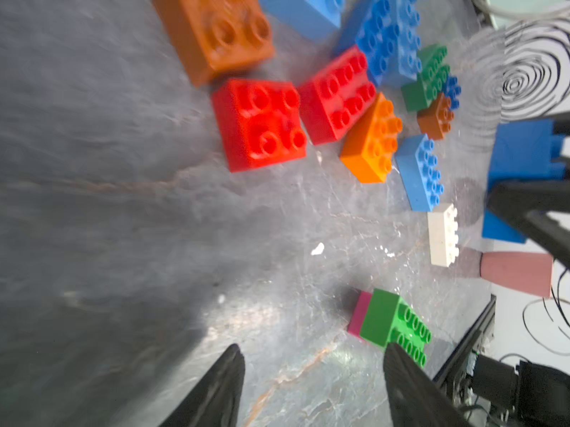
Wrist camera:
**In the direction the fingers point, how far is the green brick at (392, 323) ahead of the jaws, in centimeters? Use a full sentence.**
The remaining forward travel before the fingers are even with the green brick at (392, 323) is 4.0 centimeters.

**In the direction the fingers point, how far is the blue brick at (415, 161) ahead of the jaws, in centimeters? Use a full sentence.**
The remaining forward travel before the fingers are even with the blue brick at (415, 161) is 14.5 centimeters.

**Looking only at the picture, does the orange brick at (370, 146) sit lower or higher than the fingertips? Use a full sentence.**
The orange brick at (370, 146) is higher in the picture.

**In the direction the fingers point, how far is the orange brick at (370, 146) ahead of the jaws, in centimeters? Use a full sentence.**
The remaining forward travel before the fingers are even with the orange brick at (370, 146) is 9.2 centimeters.

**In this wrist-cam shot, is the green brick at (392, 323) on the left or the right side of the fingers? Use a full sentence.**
Measured against the claw, the green brick at (392, 323) lies right.

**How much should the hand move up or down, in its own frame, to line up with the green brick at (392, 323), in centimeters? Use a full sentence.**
The TCP, moving up or down in the gripper's own frame to center on the green brick at (392, 323), needs to go 3.3 centimeters down.

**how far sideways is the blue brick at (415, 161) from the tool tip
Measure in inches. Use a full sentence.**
The left/right gap between the gripper fingers and the blue brick at (415, 161) measures 3.6 inches right.

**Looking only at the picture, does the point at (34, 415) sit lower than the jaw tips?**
Yes.

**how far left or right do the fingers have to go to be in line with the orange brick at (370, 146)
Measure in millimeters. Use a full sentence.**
The off-center distance of the orange brick at (370, 146) from the gripper centerline is 37 millimeters right.

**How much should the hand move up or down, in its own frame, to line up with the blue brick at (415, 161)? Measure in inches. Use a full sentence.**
The TCP, moving up or down in gripper coordinates to center on the blue brick at (415, 161), needs to go 1.3 inches up.

